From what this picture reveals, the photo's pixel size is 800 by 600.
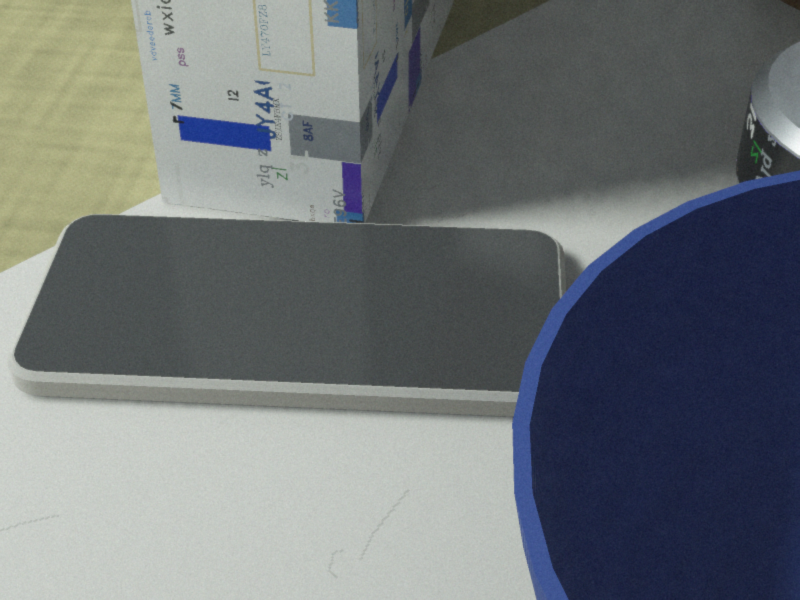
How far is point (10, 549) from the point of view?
0.928 ft

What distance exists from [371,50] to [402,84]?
5.1 cm

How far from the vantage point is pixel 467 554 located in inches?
11.07

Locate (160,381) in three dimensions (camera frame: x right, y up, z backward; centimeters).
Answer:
(-5.9, -2.0, -31.2)

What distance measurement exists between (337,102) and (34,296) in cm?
9.6

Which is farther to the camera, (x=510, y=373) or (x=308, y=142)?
(x=308, y=142)

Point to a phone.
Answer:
(288, 313)

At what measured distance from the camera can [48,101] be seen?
425 mm

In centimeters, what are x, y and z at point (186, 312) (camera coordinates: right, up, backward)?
(-5.5, -0.3, -33.1)

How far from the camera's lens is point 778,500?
11.11 inches

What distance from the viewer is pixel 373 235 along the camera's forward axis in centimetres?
35.5

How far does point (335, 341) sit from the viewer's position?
1.056ft

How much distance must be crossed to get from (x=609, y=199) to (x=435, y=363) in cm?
9.6

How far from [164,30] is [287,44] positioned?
3.4 cm

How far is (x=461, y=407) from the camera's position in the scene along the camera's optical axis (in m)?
0.31

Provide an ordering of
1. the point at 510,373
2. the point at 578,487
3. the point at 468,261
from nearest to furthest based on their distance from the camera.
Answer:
the point at 578,487 < the point at 510,373 < the point at 468,261

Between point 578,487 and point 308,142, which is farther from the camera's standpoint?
point 308,142

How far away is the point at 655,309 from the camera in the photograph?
0.27m
